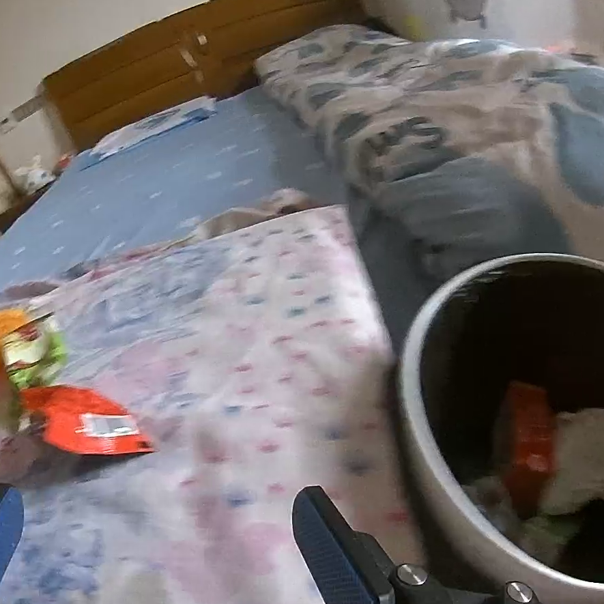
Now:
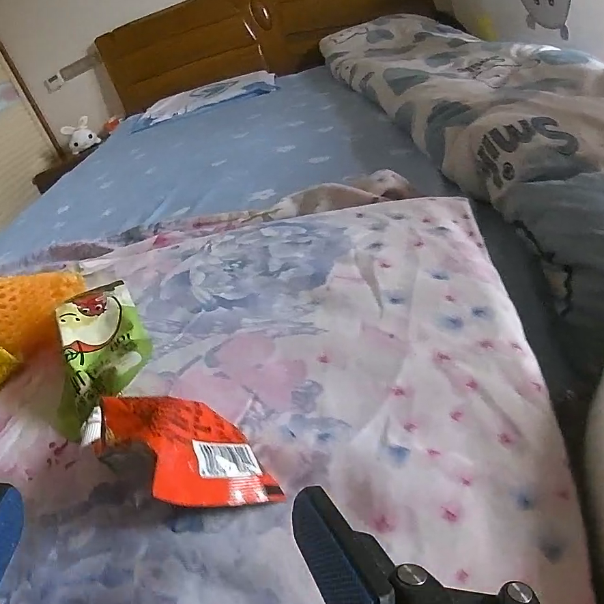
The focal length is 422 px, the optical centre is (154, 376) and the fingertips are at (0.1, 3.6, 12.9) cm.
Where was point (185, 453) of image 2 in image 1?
[72, 421]
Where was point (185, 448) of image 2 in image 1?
[72, 418]
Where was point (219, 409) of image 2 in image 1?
[115, 397]
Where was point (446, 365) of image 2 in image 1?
[285, 344]
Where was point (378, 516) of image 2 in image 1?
[217, 454]
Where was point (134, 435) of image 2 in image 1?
[40, 414]
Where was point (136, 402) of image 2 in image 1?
[41, 391]
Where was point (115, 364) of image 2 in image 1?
[42, 374]
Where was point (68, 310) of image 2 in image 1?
[12, 339]
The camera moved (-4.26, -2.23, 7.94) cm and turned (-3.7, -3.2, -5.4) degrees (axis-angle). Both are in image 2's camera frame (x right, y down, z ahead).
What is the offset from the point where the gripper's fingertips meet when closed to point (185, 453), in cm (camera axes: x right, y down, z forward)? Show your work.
Match in image 1: (72, 421)
Lens distortion: small
With the camera's turn undone = (72, 421) rotated by (3.7, 3.2, 5.4) degrees = (94, 387)
Disparity in x = 94 − 185 = -91 px
Pixels from centre = 94 − 154 = -60 px
Depth = (focal length × move right − pixels from centre × move ahead) ÷ disparity = (422 × (-4.26) − (-60) × 7.94) ÷ (-91) = (-1797.72 − (-476.4)) ÷ (-91) = -1321.32 ÷ (-91) = 14.5 cm
Right of the camera = (x − centre x) × depth ÷ focal length = (185 − 154) × 14.5 ÷ 422 = 1.1 cm
Down from the camera = (y − centre y) × depth ÷ focal length = (453 − 376) × 14.5 ÷ 422 = 2.6 cm
Offset = (right, down, depth) − fingertips = (1.1, 2.6, 14.5) − (0.1, 3.6, 12.9) = (1.0, -1.0, 1.6) cm
Between the fingers? no
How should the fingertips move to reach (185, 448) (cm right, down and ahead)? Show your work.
Match in image 1: (72, 418)
Lens distortion: small
With the camera's turn undone = (72, 418) rotated by (3.7, 3.2, 5.4) degrees = (94, 384)
Disparity in x = 94 − 185 = -91 px
Pixels from centre = 94 − 154 = -60 px
Depth = (focal length × move right − pixels from centre × move ahead) ÷ disparity = (422 × (-4.26) − (-60) × 7.94) ÷ (-91) = (-1797.72 − (-476.4)) ÷ (-91) = -1321.32 ÷ (-91) = 14.5 cm
Right of the camera = (x − centre x) × depth ÷ focal length = (185 − 154) × 14.5 ÷ 422 = 1.1 cm
Down from the camera = (y − centre y) × depth ÷ focal length = (448 − 376) × 14.5 ÷ 422 = 2.5 cm
Offset = (right, down, depth) − fingertips = (1.1, 2.5, 14.5) − (0.1, 3.6, 12.9) = (1.0, -1.1, 1.6) cm
Between the fingers? no
